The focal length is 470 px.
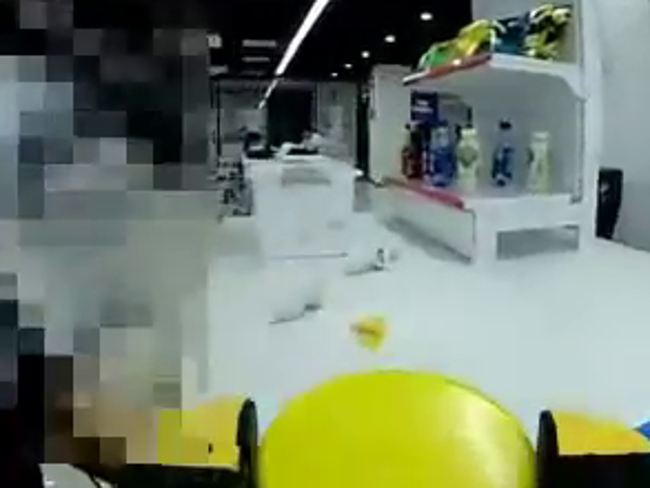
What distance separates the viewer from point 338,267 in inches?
45.85

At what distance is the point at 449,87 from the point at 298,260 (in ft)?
2.645

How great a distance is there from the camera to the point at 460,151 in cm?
119.8

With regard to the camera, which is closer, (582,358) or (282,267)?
(582,358)

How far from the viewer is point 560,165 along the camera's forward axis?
1209 millimetres

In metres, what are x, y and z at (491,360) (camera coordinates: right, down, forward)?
(0.239, 0.178, 0.649)

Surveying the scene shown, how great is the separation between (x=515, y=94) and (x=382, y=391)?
145.3 cm

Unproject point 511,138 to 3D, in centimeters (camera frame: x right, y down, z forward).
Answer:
(59.0, -33.0, 137.8)

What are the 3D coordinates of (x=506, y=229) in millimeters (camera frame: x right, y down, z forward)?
(463, -31, 1136)

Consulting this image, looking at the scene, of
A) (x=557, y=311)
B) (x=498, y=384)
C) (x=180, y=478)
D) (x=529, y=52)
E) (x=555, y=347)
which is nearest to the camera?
(x=180, y=478)

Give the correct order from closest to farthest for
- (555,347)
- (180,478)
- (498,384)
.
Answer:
(180,478) < (498,384) < (555,347)

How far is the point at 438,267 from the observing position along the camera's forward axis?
1.149 metres

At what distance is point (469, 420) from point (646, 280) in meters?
1.075

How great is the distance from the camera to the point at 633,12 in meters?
2.147

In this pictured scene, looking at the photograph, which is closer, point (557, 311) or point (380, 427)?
point (380, 427)

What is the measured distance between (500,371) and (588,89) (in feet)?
2.950

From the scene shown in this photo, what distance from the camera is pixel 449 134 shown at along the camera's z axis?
1348 mm

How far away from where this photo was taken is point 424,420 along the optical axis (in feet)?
0.303

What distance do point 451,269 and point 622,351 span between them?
0.537 meters

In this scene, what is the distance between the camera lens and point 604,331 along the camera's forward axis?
68.7 cm

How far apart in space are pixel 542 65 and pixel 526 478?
1.214 metres

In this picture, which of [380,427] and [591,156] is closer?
[380,427]

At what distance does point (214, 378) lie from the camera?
2.076ft
